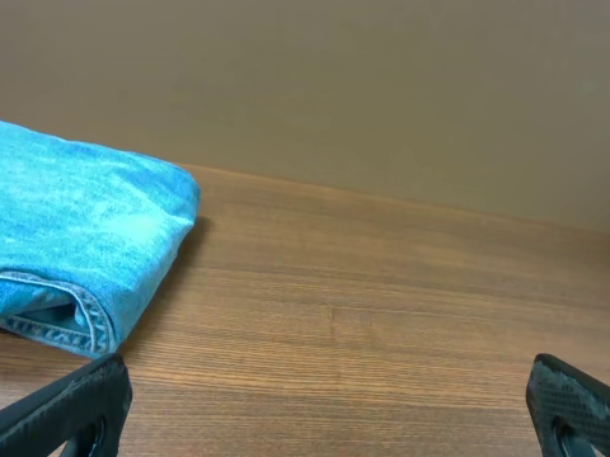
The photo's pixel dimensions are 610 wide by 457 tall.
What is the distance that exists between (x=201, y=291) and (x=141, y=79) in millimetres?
323

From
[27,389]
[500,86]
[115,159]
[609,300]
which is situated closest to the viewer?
[27,389]

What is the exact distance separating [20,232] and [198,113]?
0.979ft

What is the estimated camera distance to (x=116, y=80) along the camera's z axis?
1.781 feet

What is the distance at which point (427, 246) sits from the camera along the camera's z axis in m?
0.528

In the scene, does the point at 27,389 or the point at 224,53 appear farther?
the point at 224,53

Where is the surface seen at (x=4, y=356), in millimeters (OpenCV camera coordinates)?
(-197, 84, 282)

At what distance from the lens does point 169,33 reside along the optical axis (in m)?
0.515

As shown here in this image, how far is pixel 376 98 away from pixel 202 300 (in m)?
0.364

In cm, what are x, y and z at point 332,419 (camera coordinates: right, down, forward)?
(1.9, 13.3, 28.4)

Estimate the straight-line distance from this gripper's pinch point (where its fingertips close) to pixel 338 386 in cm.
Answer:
23.2

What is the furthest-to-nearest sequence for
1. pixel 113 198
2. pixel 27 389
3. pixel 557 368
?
pixel 113 198
pixel 27 389
pixel 557 368

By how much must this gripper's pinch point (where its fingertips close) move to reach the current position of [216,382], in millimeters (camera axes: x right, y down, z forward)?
(-67, 74, 198)

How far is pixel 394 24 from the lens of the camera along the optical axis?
0.514m

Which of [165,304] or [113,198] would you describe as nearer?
[165,304]

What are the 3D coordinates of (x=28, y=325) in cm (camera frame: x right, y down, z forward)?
(-18.5, 6.5, 28.7)

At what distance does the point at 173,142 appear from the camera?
1.929 ft

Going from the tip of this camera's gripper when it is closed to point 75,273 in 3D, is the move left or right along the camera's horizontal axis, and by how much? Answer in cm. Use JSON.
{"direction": "left", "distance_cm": 15.6}

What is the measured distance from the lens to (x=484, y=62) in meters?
0.540

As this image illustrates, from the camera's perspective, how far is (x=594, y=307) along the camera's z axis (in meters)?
0.477

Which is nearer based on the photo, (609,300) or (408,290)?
(408,290)

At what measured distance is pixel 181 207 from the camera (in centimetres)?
41.5

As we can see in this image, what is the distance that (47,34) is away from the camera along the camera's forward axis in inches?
20.26

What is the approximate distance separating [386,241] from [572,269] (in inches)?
10.93

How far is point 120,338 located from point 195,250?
148 mm

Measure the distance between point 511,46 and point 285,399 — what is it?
52.3cm

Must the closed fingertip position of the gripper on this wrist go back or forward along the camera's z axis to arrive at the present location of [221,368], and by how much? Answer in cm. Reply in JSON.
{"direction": "forward", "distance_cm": 21.0}
